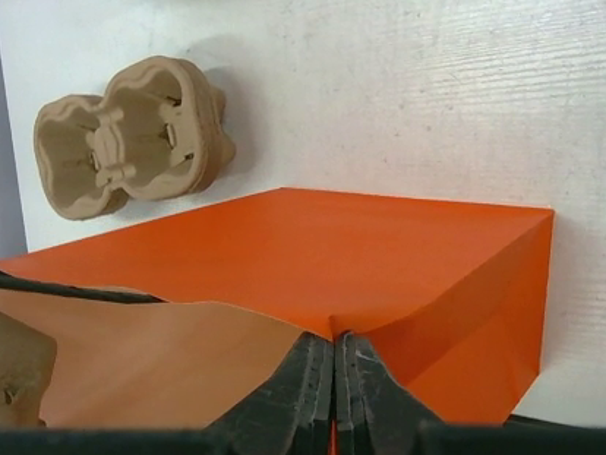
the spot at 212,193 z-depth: 51.4 cm
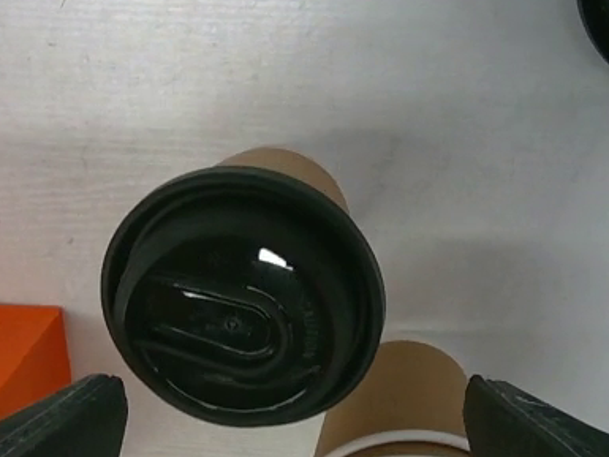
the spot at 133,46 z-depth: 25.8 cm
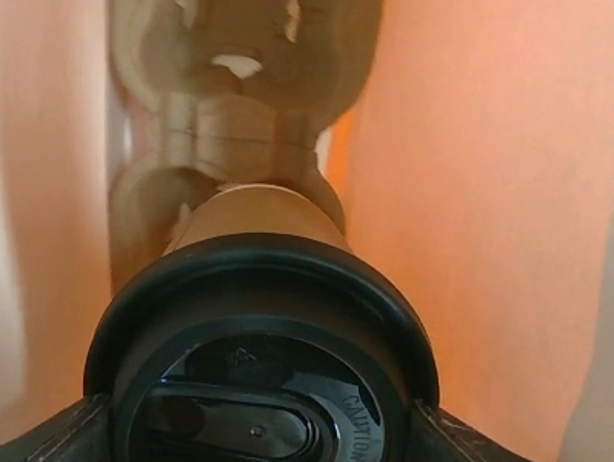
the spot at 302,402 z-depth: 13.0 cm
